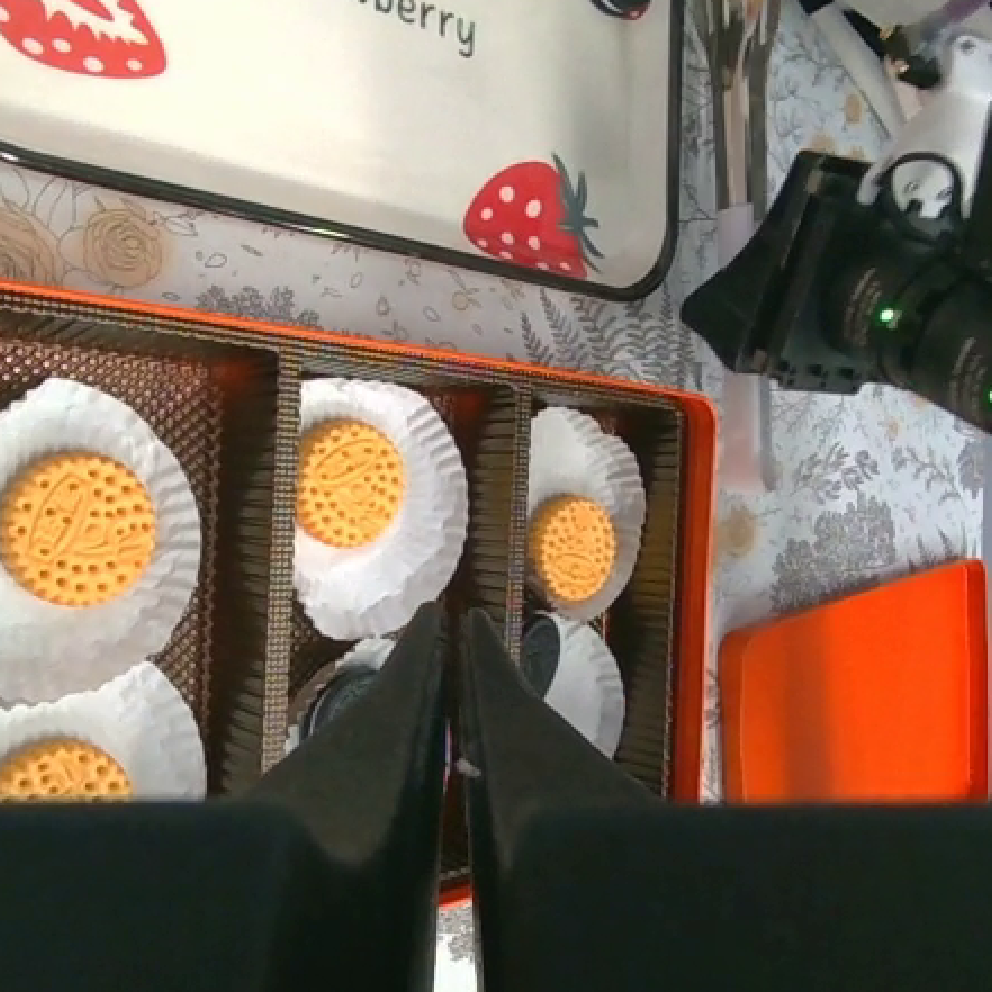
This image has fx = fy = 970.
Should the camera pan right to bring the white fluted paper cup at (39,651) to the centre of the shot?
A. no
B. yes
A. no
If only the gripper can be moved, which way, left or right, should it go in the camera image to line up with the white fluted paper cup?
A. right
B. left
B. left
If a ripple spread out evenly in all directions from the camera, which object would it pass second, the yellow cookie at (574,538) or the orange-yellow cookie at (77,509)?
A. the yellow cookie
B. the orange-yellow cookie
A. the yellow cookie
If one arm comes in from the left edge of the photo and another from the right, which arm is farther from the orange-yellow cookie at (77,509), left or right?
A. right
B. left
A. right
